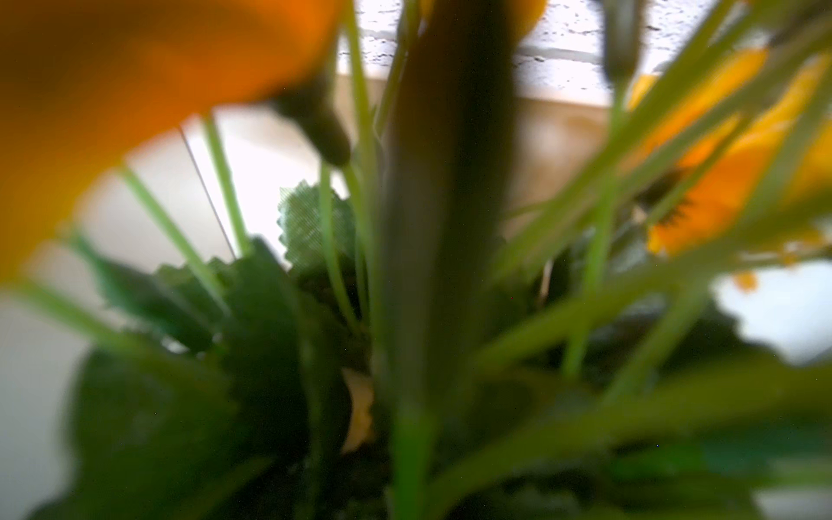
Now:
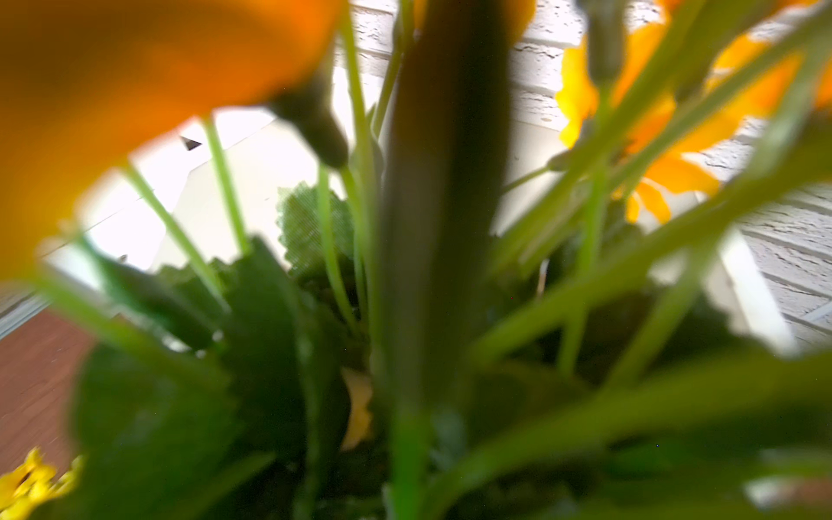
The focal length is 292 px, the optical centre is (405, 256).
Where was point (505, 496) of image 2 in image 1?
on the gripper
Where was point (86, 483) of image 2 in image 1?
on the gripper
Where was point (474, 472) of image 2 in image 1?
moved
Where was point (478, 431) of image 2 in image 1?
moved
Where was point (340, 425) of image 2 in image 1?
on the gripper
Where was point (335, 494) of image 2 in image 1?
on the gripper
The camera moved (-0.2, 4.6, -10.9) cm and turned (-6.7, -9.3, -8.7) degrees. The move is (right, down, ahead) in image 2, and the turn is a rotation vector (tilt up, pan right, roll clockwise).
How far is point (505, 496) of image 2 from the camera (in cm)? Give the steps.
Same point in image 1: it moves with the camera, so can't triangulate
Depth ≈ 6.2 cm
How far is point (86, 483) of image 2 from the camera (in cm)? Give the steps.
Same point in image 1: it moves with the camera, so can't triangulate
Depth ≈ 5.4 cm
